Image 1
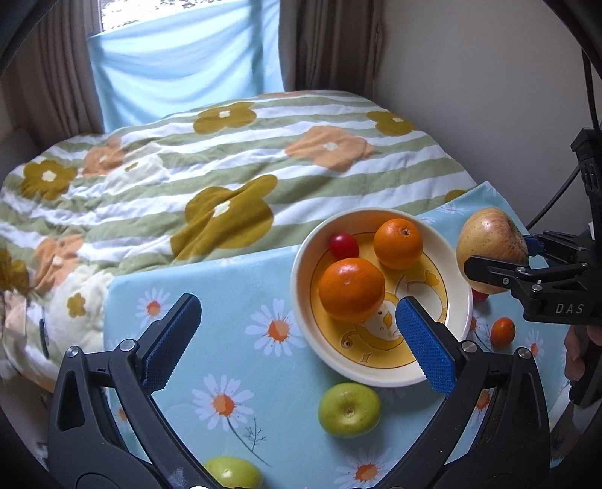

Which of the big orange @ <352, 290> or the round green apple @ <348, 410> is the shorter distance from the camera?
the round green apple
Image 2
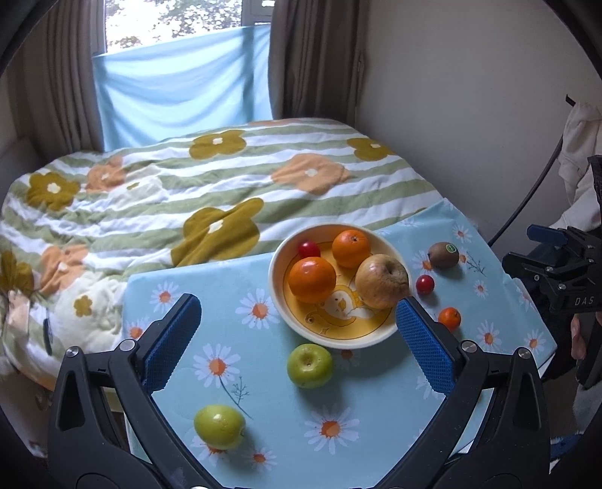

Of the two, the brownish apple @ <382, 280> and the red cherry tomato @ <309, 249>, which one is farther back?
the red cherry tomato
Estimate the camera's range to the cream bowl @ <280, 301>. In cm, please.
28.2 centimetres
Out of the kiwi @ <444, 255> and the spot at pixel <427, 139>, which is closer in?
the kiwi @ <444, 255>
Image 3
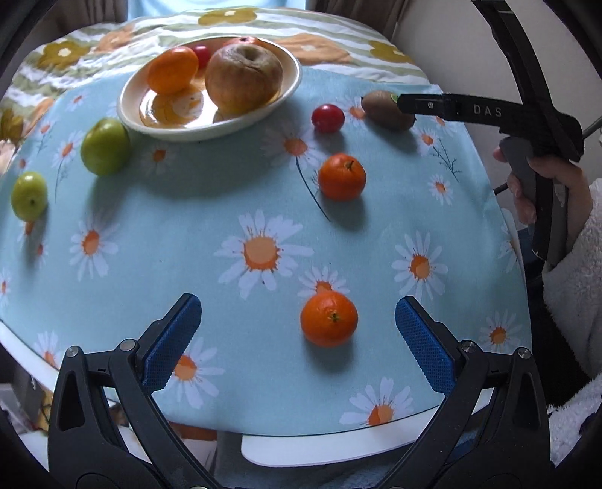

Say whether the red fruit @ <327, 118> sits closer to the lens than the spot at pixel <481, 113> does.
nope
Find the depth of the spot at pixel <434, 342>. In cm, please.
7.0 centimetres
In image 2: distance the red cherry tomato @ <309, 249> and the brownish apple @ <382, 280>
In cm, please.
11.8 centimetres
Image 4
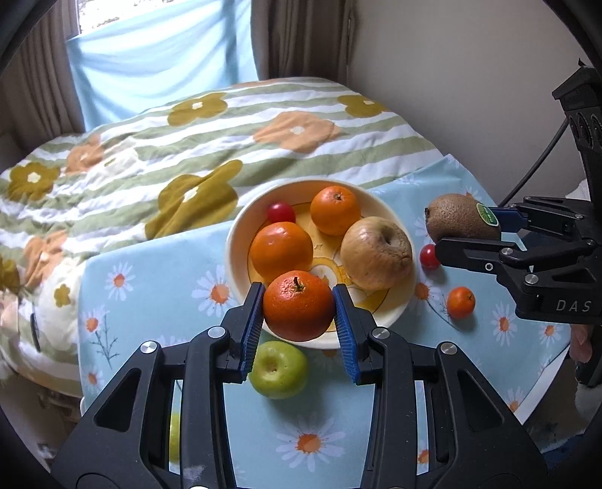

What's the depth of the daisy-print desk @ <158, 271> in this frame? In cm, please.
24.1 centimetres
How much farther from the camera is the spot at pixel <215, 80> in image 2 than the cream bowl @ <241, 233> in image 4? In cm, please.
88.3 centimetres
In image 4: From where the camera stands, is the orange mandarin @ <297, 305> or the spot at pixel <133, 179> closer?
the orange mandarin @ <297, 305>
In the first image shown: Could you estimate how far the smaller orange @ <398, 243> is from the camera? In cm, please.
22.5 centimetres
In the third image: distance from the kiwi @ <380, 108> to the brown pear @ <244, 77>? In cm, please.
14.8 centimetres
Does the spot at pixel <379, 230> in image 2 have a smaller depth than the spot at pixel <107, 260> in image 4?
nope
